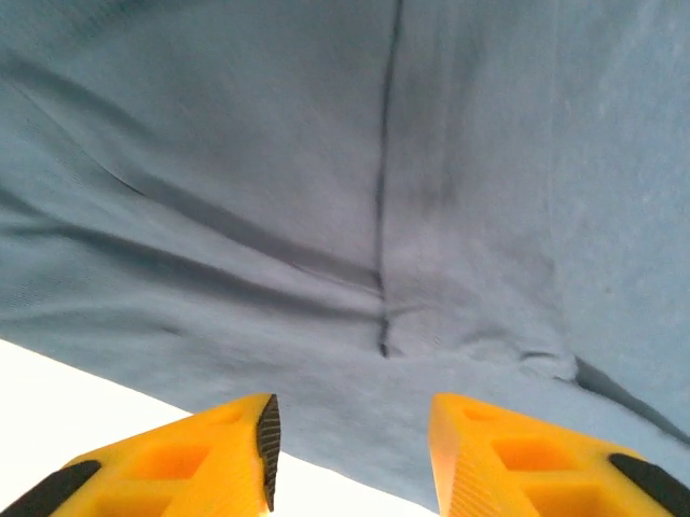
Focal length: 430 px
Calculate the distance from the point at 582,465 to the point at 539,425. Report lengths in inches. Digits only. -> 0.5
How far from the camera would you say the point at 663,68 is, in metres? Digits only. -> 0.156
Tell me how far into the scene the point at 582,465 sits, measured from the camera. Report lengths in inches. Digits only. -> 2.4
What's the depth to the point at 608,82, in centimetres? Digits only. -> 15.3
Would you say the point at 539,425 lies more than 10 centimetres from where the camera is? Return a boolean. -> false
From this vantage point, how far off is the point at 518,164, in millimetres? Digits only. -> 157
